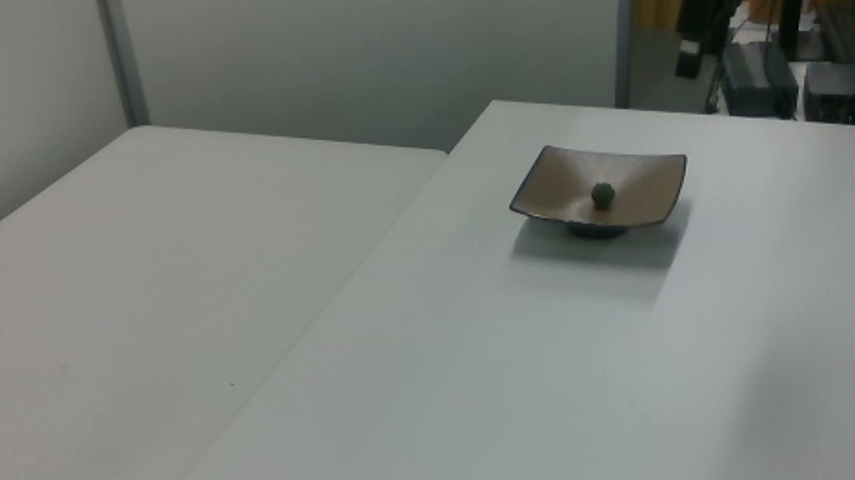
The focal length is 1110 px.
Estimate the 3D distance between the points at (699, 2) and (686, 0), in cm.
1.2
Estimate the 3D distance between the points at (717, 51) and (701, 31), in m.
0.13
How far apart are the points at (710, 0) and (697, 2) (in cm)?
1.1
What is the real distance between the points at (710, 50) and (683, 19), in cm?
13.0
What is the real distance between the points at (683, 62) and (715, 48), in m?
0.10
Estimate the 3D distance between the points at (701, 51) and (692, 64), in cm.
1.4
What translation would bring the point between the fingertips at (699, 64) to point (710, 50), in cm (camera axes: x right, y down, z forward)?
1.9, -2.4, 3.1
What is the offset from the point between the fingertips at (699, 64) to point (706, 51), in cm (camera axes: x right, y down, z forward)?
1.6, -2.3, 3.4
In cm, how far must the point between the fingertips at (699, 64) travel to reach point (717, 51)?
4.4
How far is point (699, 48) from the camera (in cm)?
106.2
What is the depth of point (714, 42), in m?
1.14
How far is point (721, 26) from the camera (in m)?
1.13
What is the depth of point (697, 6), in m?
1.02
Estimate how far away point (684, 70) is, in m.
1.07
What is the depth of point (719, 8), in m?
1.05
